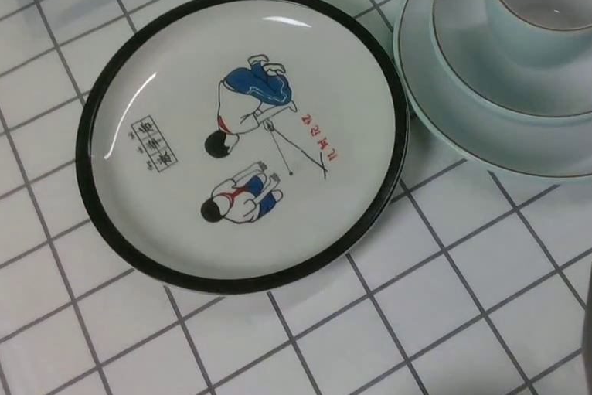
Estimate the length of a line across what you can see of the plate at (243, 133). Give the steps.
Actual size ≈ 18.8 cm
Edge pixels: (77, 141), (406, 141)
Size in pixels = 406 − 77 = 329 px
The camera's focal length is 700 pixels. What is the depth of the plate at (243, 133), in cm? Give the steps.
Distance = focal length × actual size / size in pixels = 700 × 18.8 / 329 = 40.0 cm
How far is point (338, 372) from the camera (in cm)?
36.4
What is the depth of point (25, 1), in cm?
46.4
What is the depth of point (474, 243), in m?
0.389
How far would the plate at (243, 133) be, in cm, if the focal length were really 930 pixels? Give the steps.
Distance = focal length × actual size / size in pixels = 930 × 18.8 / 329 = 53.1 cm
